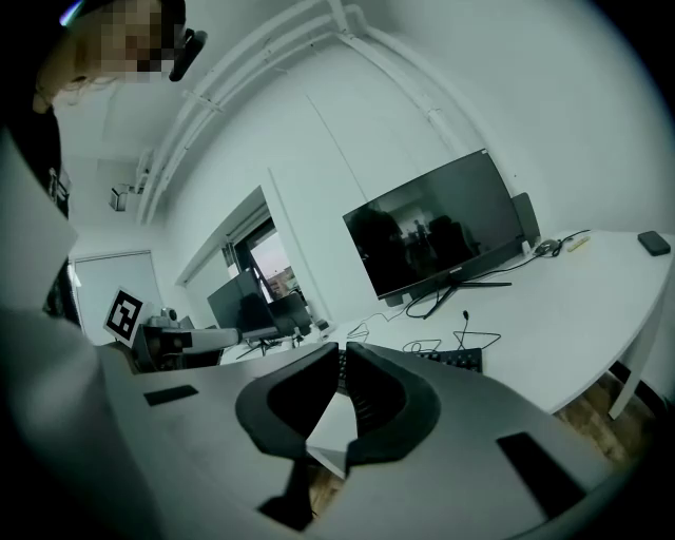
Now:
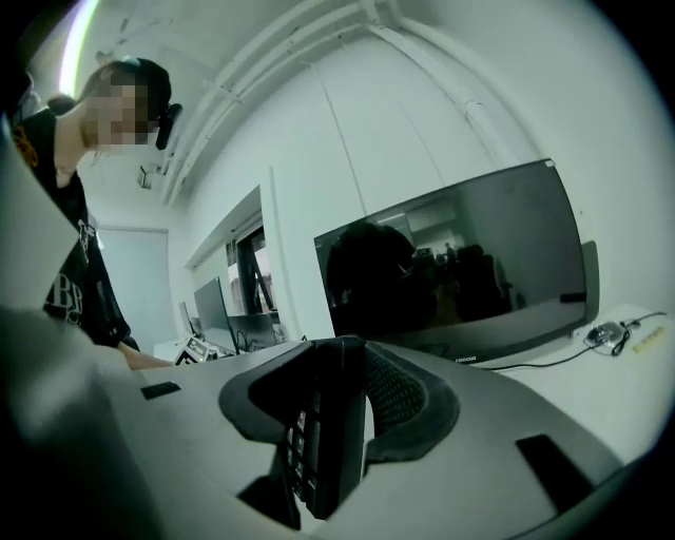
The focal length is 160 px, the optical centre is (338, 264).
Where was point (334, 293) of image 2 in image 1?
[366, 251]
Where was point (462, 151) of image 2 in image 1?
[428, 146]
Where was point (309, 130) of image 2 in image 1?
[301, 134]
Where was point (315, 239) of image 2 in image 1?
[344, 218]
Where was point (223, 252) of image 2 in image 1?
[219, 257]
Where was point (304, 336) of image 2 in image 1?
[330, 306]
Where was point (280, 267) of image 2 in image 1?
[298, 253]
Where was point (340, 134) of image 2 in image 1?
[331, 137]
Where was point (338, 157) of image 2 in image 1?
[334, 157]
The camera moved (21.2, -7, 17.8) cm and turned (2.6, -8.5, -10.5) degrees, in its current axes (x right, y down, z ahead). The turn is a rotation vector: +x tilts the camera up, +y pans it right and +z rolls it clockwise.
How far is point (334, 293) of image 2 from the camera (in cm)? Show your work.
Match in image 1: (366, 251)
Lens distortion: small
Corrected for the turn = (366, 251) rotated by (-2.6, 8.5, 10.5) degrees = (392, 266)
Disparity in x = 392 - 334 = 58 px
Pixels from centre = 392 - 338 = 54 px
Depth = (focal length * move right - pixels from centre * move ahead) / disparity = (160 * 21.2 - 54 * 17.8) / 58 = (3392 - 961.2) / 58 = 2430.8 / 58 = 41.9 cm
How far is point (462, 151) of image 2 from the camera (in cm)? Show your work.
Match in image 1: (428, 146)
Lens distortion: too large to triangulate
Estimated depth ≈ 43.3 cm
